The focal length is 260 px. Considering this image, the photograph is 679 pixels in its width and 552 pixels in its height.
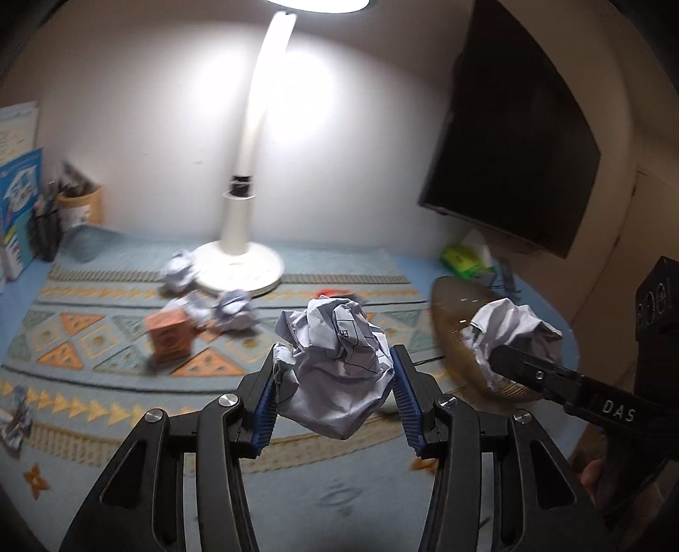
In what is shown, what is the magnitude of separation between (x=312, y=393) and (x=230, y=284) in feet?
0.964

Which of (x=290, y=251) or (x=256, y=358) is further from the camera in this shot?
(x=290, y=251)

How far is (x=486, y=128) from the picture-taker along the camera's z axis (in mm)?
382

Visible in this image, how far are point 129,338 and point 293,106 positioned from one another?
0.423 metres

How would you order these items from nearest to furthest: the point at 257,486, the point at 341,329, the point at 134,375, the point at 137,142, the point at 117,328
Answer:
the point at 341,329 → the point at 257,486 → the point at 134,375 → the point at 117,328 → the point at 137,142

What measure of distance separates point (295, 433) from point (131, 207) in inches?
17.93

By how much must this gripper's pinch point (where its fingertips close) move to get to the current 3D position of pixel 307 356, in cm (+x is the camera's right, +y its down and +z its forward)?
(-1.0, -0.8, -3.8)

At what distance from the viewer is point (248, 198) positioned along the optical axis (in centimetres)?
36.7

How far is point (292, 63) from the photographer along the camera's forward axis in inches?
12.33

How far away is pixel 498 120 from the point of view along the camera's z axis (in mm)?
377

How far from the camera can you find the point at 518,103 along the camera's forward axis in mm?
363

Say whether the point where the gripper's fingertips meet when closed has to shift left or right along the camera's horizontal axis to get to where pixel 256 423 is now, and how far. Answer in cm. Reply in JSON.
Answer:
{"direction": "left", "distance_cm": 2.4}

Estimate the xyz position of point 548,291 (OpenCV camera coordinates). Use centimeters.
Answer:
(122.3, 5.0, 113.6)

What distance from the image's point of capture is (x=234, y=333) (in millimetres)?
294

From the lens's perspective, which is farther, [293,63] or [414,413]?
[293,63]

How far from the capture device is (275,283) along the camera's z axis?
383 mm

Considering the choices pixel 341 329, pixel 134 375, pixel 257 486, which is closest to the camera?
pixel 341 329

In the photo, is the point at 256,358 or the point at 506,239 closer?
the point at 256,358

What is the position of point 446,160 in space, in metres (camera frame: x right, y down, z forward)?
(0.197, -0.220, 0.401)

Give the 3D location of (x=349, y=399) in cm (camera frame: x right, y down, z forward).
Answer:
(0.5, 4.4, 9.2)

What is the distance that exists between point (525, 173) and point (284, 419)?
699 mm

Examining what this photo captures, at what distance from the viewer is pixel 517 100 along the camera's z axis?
35.7cm

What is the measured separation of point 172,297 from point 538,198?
2.834 ft

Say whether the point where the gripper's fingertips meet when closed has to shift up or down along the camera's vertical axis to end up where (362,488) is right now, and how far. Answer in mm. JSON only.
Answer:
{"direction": "down", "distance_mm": 145}

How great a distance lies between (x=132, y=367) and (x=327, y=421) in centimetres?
24.7

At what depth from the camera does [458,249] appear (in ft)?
2.129

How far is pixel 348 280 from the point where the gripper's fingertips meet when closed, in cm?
33.8
